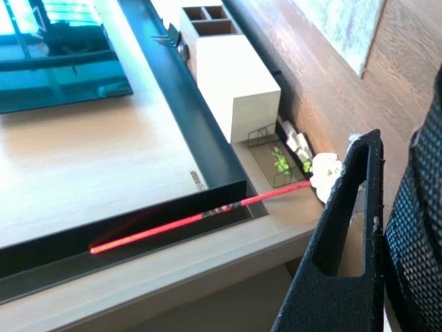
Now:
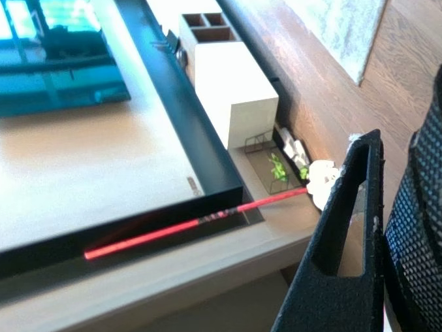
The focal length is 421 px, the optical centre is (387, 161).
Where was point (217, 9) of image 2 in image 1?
[218, 2]
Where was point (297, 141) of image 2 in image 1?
[300, 134]
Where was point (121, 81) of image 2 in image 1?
[123, 75]
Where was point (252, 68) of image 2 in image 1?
[254, 61]
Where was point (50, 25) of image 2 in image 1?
[52, 20]
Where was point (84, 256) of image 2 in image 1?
[89, 251]
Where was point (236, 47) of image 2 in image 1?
[237, 40]
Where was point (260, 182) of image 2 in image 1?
[263, 175]
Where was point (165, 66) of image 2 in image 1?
[167, 60]
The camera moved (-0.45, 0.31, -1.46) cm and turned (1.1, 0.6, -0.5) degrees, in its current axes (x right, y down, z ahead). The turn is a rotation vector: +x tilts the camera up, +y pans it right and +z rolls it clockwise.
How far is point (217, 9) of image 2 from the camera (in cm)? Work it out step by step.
Match in image 1: (218, 2)
Lens distortion: small
Without the rotation = (218, 2) rotated by (-1.1, -0.6, 0.5) degrees = (215, 9)
Disparity in x = 215 - 217 = -2 px, too small to triangulate
Estimated depth ≈ 317.6 cm
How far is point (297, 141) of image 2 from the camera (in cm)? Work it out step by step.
Match in image 1: (300, 134)
Lens distortion: small
Without the rotation = (300, 134) rotated by (-1.1, -0.6, 0.5) degrees = (296, 141)
Disparity in x = 296 - 297 = -1 px, too small to triangulate
Estimated depth ≈ 293.0 cm
